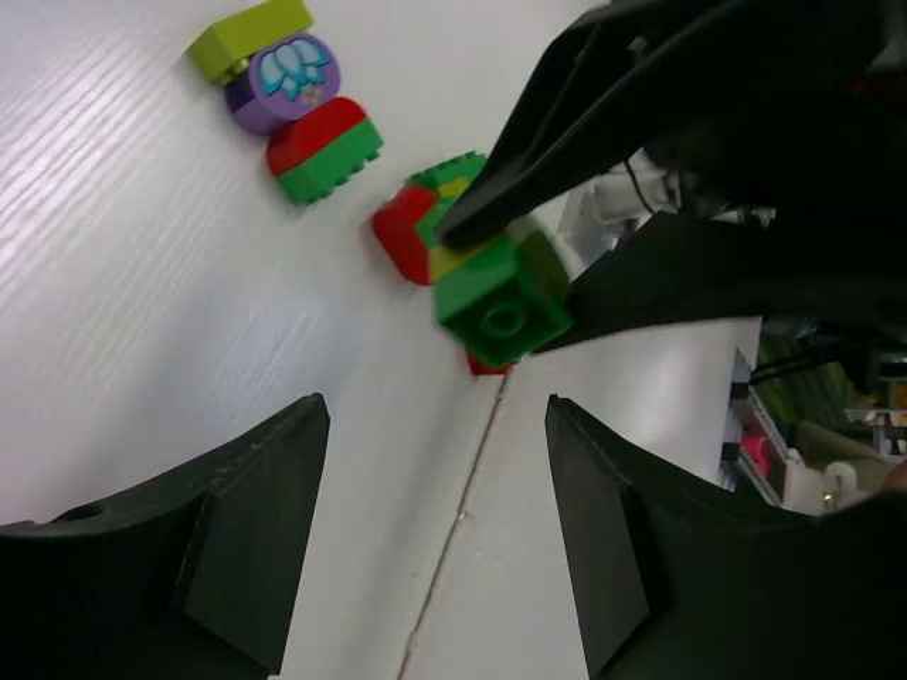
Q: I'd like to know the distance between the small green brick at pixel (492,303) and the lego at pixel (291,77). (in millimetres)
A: 217 mm.
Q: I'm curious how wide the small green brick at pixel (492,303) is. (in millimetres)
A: 30 mm.
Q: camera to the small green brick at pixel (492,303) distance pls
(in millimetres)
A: 167 mm.
